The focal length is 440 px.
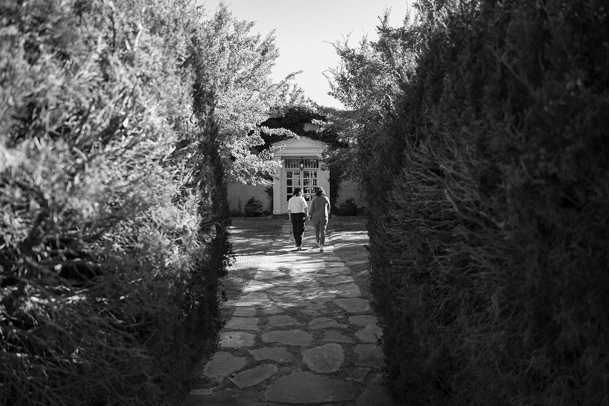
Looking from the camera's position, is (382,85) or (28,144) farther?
(382,85)

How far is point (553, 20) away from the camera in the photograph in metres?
1.56

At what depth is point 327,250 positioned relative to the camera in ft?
40.7

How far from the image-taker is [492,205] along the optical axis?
1827 mm

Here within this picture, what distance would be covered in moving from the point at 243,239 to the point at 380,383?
10968 mm

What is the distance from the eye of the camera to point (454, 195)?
87.5 inches

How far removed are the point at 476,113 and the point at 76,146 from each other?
1864 mm

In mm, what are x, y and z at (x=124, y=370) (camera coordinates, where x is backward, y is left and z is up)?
(-2025, 823, -764)

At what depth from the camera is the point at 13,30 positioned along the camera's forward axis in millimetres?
1489

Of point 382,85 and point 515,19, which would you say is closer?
point 515,19

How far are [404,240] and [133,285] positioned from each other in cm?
176

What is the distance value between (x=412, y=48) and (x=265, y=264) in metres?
5.41

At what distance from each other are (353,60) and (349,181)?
12850 millimetres

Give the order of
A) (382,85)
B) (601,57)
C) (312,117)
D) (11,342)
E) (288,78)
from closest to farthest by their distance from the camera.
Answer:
(601,57)
(11,342)
(382,85)
(288,78)
(312,117)

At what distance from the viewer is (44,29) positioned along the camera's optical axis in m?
1.74

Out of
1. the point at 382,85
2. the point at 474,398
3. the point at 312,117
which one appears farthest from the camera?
the point at 312,117

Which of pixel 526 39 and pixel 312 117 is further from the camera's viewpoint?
pixel 312 117

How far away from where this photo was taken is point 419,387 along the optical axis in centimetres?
321

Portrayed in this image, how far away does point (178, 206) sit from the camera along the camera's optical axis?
287 centimetres

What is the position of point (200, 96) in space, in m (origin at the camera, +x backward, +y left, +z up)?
(-3.71, 0.87, 0.89)

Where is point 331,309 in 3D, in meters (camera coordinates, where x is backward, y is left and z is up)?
(-6.27, -0.39, -1.51)

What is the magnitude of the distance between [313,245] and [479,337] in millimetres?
11420

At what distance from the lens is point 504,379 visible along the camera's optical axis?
1.80 m
